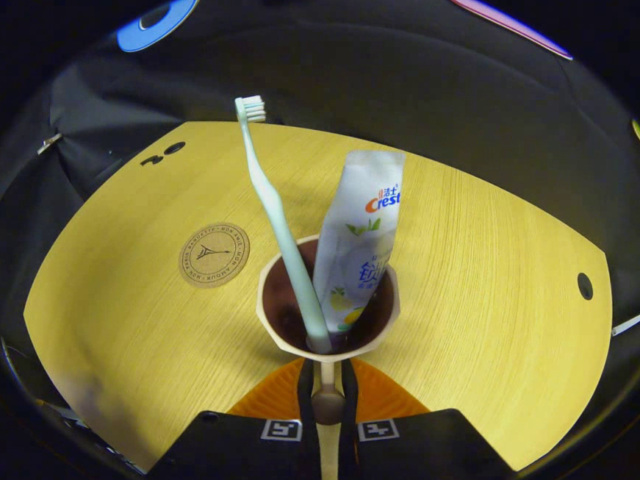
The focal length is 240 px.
(1) Okay, how far behind pixel (245, 281) does pixel (358, 95) sit in m? Leave out the unit.
Solution: 0.056
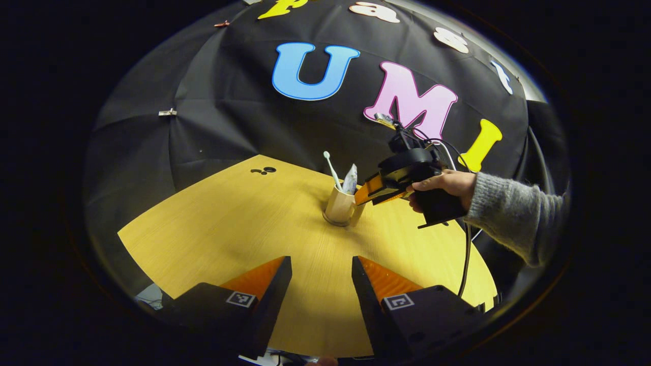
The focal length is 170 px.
(2) Okay, how far behind pixel (258, 283) does pixel (455, 130) sit in m? Leave out the unit.
Solution: 0.390
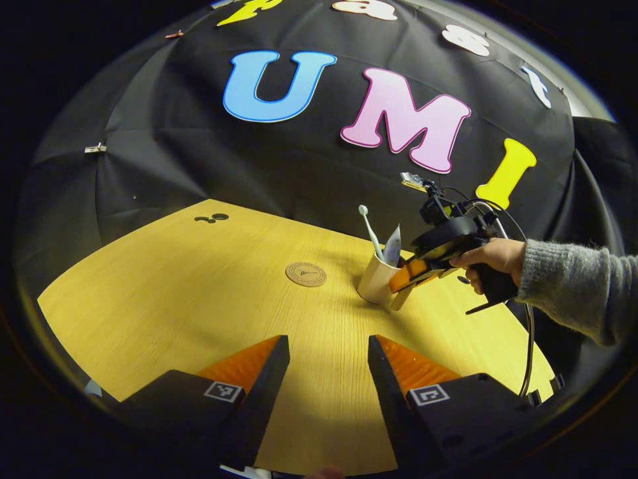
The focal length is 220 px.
(3) Okay, how far behind pixel (467, 235) does pixel (291, 135) sit in m? Leave out the unit.
Solution: 0.313
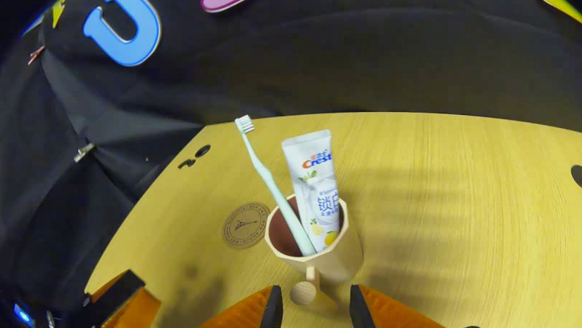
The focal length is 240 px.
(4) Okay, how far behind pixel (297, 11) does pixel (344, 152) sit in m? Leave out the unit.
Solution: 0.096
